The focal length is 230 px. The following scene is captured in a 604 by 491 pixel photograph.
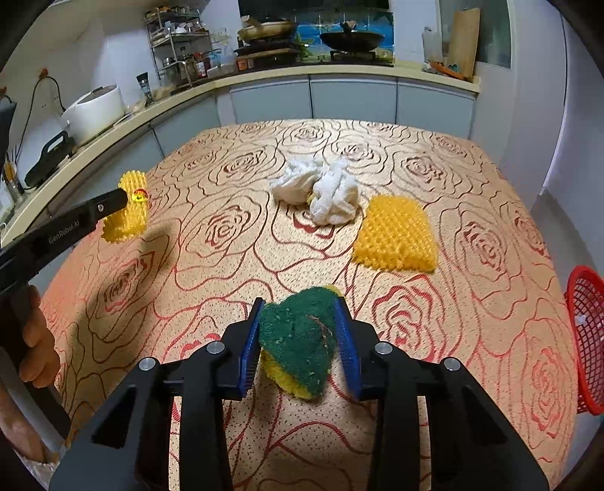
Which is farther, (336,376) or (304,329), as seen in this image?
(336,376)

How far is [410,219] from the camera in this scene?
17.6 cm

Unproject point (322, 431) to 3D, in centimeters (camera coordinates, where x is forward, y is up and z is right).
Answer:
(9.9, -10.1, 1.2)

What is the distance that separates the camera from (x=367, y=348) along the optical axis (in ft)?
0.249

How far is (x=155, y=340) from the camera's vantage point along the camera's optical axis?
14.4cm

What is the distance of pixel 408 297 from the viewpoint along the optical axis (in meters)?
0.151

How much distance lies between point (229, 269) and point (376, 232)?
0.122 m

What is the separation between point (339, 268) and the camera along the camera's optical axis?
0.579 ft

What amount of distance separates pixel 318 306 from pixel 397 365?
2.20 inches

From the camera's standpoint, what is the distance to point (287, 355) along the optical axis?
91mm

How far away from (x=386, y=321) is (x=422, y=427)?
0.250ft

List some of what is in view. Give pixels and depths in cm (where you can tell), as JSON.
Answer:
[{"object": "red mesh basket", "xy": [589, 340]}, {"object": "flat yellow foam net", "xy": [396, 234]}, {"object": "crumpled white cloth", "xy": [321, 188], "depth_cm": 19.5}]

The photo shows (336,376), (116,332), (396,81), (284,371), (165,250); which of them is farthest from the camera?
(396,81)

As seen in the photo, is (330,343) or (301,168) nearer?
(330,343)

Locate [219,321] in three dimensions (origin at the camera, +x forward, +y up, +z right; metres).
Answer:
(0.154, -0.053, -0.057)

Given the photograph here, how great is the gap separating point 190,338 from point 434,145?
1.411 feet

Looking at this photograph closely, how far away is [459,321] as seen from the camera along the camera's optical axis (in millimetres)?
130

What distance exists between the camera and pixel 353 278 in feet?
0.553
